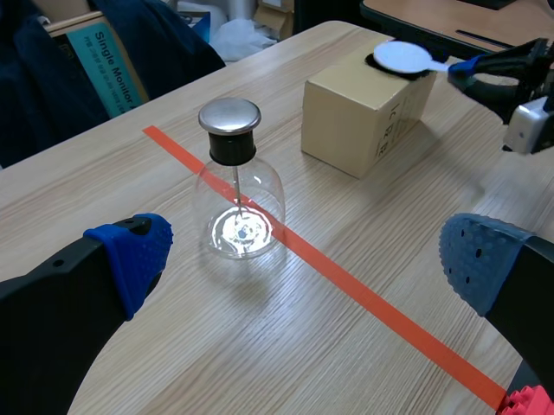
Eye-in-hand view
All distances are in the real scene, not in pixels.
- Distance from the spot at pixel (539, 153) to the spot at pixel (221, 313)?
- Around 46 centimetres.
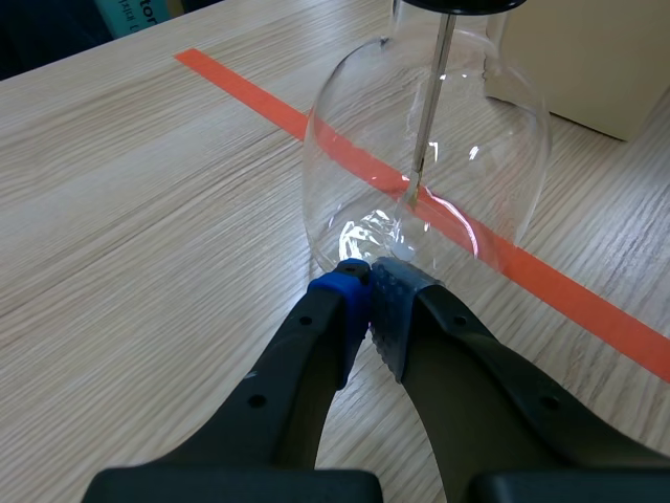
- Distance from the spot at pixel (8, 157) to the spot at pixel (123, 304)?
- Around 14 centimetres.
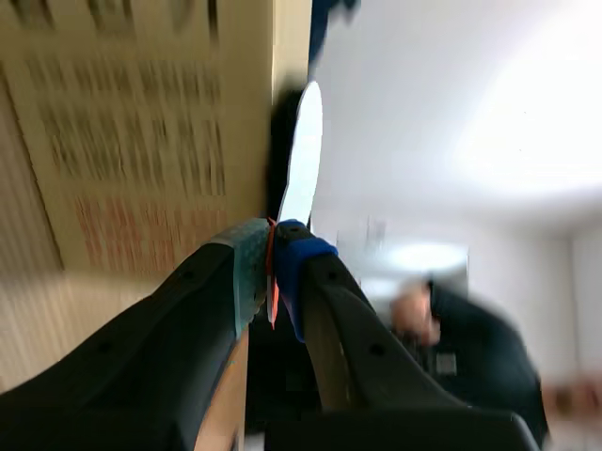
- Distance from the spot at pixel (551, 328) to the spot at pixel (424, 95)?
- Around 181 centimetres.
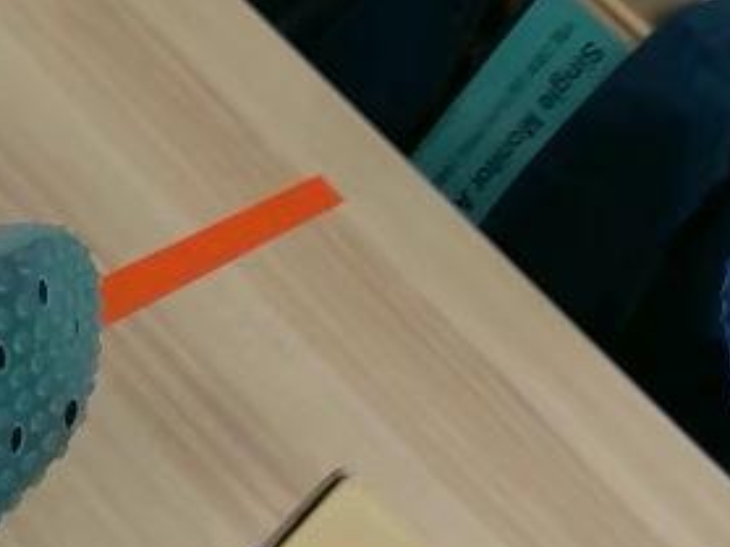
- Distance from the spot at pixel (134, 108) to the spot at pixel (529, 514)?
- Around 27 centimetres.
